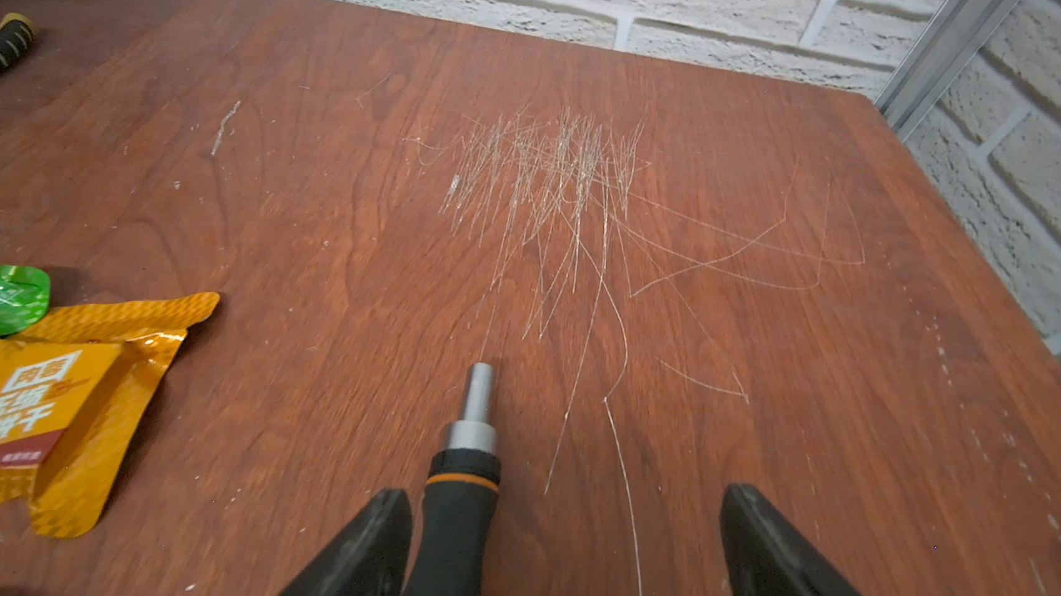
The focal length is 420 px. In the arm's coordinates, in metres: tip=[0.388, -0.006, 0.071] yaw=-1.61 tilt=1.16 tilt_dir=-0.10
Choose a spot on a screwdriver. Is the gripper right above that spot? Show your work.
Screwdriver: pixel (459, 522)
Spot straight below the gripper: (553, 558)
Error right in the picture: about -0.029 m
Error up in the picture: about 0.004 m
Picture right, in the arm's axes = (cos(yaw), sin(yaw)) = (cos(-1.61), sin(-1.61)) = (-0.039, -0.999)
Picture up, in the arm's axes = (-sin(yaw), cos(yaw)) = (0.999, -0.039)
Move = error right * picture right + error up * picture up = -0.029 * (-0.039, -0.999) + 0.004 * (0.999, -0.039) = (0.005, 0.029) m
Target = tip + move = (0.388, -0.006) + (0.005, 0.029) = (0.393, 0.023) m
Distance to move = sqrt(0.005^2 + 0.029^2) = 0.029 m
Lined up (within 0.02 m)? 0.029 >= 0.02, so no
